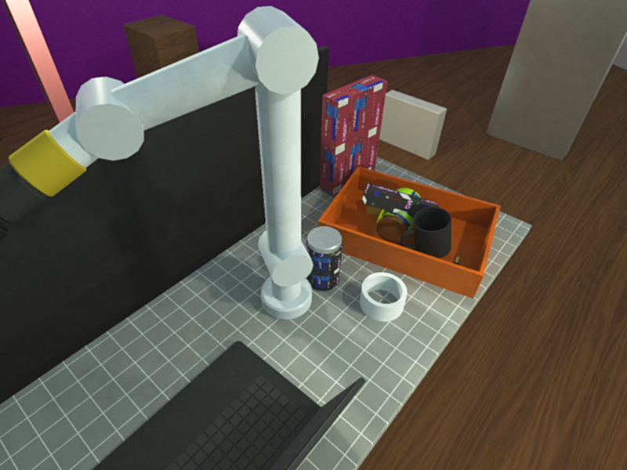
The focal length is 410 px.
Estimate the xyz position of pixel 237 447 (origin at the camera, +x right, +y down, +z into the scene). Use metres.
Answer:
(-0.123, 0.341, 0.662)

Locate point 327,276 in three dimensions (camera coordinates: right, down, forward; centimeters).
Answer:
(2.9, 8.7, 87.4)

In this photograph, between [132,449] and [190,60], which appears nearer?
[190,60]

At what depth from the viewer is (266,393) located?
2.389 feet

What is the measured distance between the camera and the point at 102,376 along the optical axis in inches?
29.91

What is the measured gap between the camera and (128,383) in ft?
2.46

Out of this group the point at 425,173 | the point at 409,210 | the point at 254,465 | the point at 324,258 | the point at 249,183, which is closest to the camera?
the point at 254,465

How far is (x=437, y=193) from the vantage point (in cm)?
107.5

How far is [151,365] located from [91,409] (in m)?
0.12

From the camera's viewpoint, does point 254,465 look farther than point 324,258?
No

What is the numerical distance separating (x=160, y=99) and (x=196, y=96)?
0.05 meters

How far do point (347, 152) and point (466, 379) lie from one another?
92.5 centimetres

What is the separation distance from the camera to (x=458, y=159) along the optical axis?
8.178 feet

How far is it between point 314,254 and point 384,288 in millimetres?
190

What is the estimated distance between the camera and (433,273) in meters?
0.91

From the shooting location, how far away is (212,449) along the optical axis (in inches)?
25.93

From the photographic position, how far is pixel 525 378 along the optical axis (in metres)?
1.46

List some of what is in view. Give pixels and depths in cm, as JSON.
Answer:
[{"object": "box", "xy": [394, 200], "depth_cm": 96.8}, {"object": "mug", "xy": [430, 239], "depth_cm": 91.5}, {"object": "jar", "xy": [324, 258], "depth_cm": 83.6}]
